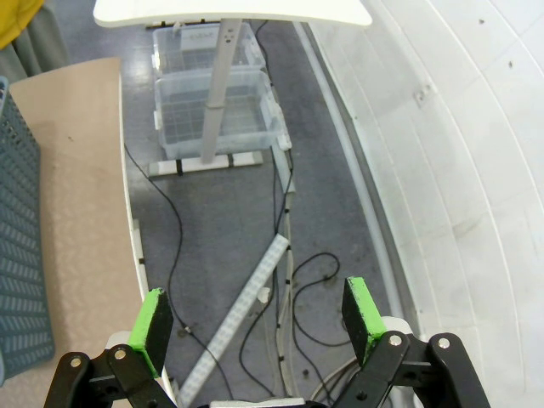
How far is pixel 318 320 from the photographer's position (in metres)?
1.219

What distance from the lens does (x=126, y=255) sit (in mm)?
315

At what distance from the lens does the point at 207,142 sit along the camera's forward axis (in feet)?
3.715

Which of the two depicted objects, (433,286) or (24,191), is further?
(433,286)

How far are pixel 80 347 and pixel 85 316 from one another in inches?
1.42

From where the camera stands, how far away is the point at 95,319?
28.6cm

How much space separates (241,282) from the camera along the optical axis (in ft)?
3.939

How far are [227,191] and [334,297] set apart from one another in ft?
2.104

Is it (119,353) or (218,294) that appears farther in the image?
(218,294)

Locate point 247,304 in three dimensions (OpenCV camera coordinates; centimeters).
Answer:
(-9.2, 35.4, 114.3)

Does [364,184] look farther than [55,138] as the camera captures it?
Yes

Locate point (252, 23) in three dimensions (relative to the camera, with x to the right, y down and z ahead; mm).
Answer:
(-120, -1186, 1704)

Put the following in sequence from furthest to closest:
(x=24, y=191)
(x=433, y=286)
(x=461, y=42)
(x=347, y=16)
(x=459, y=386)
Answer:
1. (x=433, y=286)
2. (x=461, y=42)
3. (x=347, y=16)
4. (x=24, y=191)
5. (x=459, y=386)

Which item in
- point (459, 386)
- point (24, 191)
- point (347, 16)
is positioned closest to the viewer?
point (459, 386)

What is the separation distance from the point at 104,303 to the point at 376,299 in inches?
48.90

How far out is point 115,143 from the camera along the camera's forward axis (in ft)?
1.153

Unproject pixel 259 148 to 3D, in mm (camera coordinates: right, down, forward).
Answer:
(-56, -289, 1395)

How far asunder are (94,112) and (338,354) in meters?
1.228

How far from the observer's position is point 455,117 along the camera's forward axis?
0.922m

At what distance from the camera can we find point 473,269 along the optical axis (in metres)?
0.947

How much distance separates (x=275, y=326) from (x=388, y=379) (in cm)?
117.3

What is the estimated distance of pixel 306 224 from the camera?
1.345 m

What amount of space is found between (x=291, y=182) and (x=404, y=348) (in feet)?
4.322
